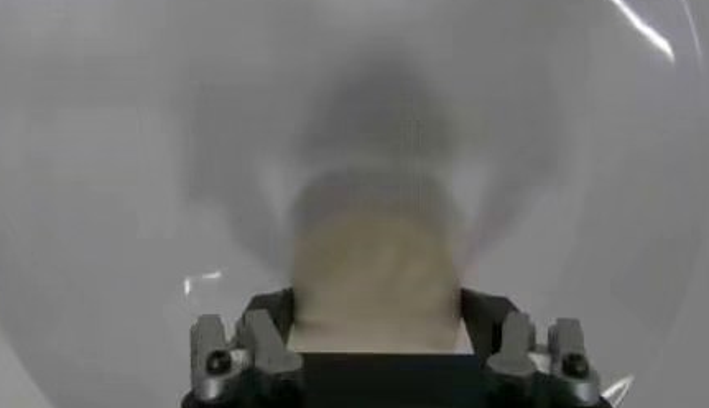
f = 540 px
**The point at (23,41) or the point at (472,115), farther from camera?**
point at (472,115)

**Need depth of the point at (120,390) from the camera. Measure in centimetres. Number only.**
23.7

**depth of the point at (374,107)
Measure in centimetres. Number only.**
24.3

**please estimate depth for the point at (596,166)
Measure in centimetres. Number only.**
25.5

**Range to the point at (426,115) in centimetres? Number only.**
24.6

